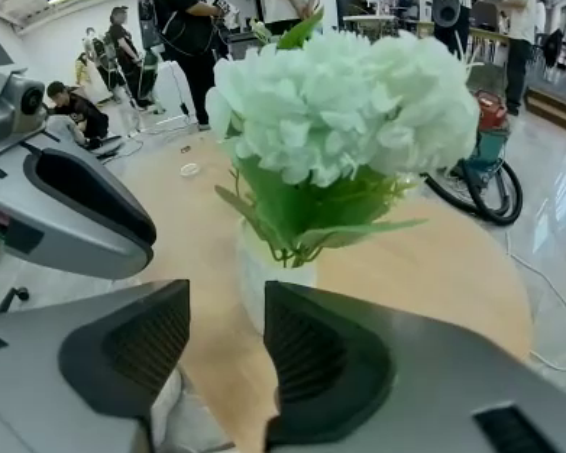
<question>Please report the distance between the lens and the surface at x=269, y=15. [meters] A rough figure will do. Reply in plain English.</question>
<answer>Relative to the camera, the surface at x=269, y=15 sits at a depth of 0.95 meters.</answer>
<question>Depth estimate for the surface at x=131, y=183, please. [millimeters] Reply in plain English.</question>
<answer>In this image, the depth of the surface at x=131, y=183 is roughly 548 millimeters.</answer>
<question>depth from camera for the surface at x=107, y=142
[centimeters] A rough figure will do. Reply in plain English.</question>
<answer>The surface at x=107, y=142 has a depth from the camera of 170 centimeters.</answer>
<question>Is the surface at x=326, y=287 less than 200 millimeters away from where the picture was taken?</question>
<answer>no</answer>
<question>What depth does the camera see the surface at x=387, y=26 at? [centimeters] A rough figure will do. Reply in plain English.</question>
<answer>Along the camera's viewing axis, the surface at x=387, y=26 is 258 centimeters out.</answer>
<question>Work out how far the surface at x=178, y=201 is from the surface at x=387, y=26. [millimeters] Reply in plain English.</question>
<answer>The real-world distance between the surface at x=178, y=201 and the surface at x=387, y=26 is approximately 4217 millimeters.</answer>
